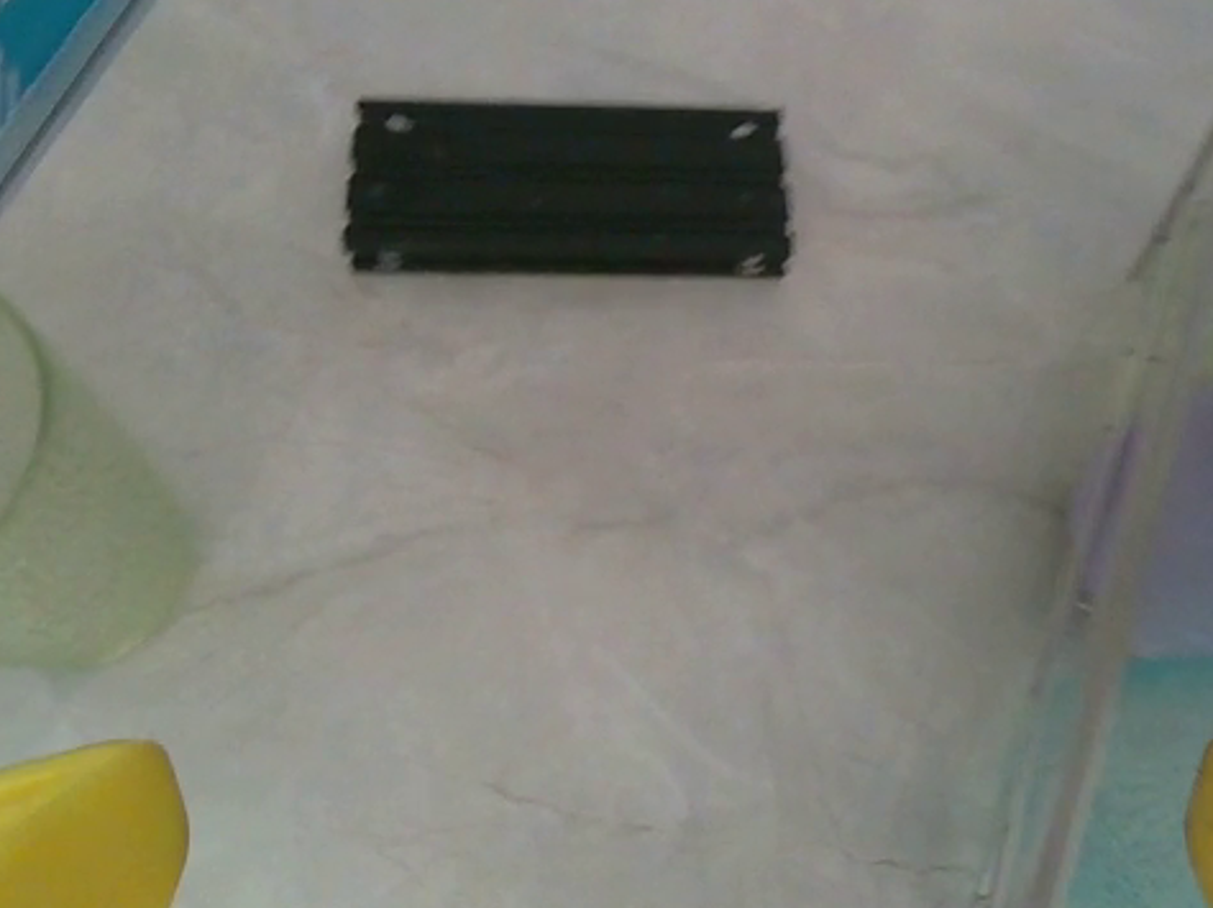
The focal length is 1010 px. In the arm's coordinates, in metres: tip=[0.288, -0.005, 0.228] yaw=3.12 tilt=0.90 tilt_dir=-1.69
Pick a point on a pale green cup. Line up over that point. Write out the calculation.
Pale green cup: pixel (1, 474)
Where the gripper would land: (594, 854)
Error right in the picture ≈ -0.121 m
Error up in the picture ≈ 0.064 m
Picture right, in the arm's axes = (cos(yaw), sin(yaw)) = (cos(3.12), sin(3.12)) = (-1.000, 0.022)
Picture up, in the arm's axes = (-sin(yaw), cos(yaw)) = (-0.022, -1.000)
Move = error right × picture right + error up × picture up = -0.121 × (-1.000, 0.022) + 0.064 × (-0.022, -1.000) = (0.120, -0.067) m
New position = tip + move = (0.288, -0.005) + (0.120, -0.067) = (0.408, -0.072) m
Distance to move = √(0.120² + (-0.067)²) = 0.137 m
Already lined up (within 0.02 m)? 0.137 ≥ 0.02, so no
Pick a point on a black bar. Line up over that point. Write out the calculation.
Black bar: pixel (569, 187)
Where the gripper would land: (594, 854)
Error right in the picture ≈ -0.014 m
Error up in the picture ≈ 0.207 m
Picture right, in the arm's axes = (cos(yaw), sin(yaw)) = (cos(3.12), sin(3.12)) = (-1.000, 0.022)
Picture up, in the arm's axes = (-sin(yaw), cos(yaw)) = (-0.022, -1.000)
Move = error right × picture right + error up × picture up = -0.014 × (-1.000, 0.022) + 0.207 × (-0.022, -1.000) = (0.009, -0.207) m
New position = tip + move = (0.288, -0.005) + (0.009, -0.207) = (0.297, -0.212) m
Distance to move = √(0.009² + (-0.207)²) = 0.207 m
Already lined up (within 0.02 m)? 0.207 ≥ 0.02, so no
